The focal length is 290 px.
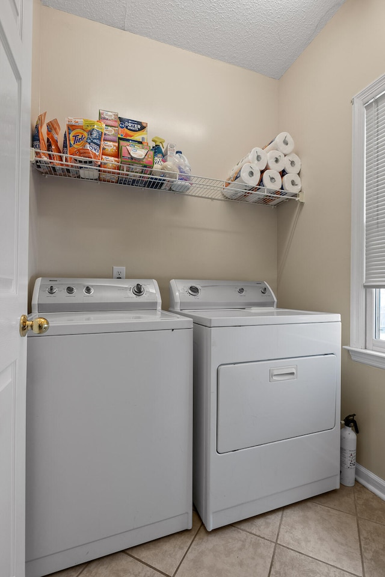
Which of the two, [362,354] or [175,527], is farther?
[362,354]

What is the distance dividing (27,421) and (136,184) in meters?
1.44

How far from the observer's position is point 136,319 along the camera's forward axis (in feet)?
3.98

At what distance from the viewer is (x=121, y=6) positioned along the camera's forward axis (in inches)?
69.7

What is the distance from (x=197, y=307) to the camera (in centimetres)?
183

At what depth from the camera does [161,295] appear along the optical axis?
2.01 metres

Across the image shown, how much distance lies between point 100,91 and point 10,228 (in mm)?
1579

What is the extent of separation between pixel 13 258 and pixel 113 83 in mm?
1681

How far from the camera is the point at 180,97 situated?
2070 mm

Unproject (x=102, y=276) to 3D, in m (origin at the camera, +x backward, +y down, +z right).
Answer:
(-1.87, -0.07, -0.57)

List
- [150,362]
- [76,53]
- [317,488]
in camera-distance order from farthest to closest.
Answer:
[76,53] > [317,488] > [150,362]

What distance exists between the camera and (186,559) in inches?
45.0

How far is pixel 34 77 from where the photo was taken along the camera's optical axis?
1586 millimetres

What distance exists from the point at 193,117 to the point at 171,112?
0.55 feet

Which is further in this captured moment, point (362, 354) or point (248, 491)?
point (362, 354)

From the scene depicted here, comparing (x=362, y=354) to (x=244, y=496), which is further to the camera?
(x=362, y=354)

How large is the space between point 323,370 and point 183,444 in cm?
78

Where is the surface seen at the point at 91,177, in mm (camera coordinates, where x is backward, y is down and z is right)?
(-1766, -665, -603)

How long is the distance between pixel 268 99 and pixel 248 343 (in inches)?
81.4

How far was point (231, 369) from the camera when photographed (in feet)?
4.20

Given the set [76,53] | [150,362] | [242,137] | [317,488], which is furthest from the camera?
[242,137]

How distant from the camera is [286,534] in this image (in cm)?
126

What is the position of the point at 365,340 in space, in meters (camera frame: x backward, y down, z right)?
(-1.63, 0.29, 0.96)
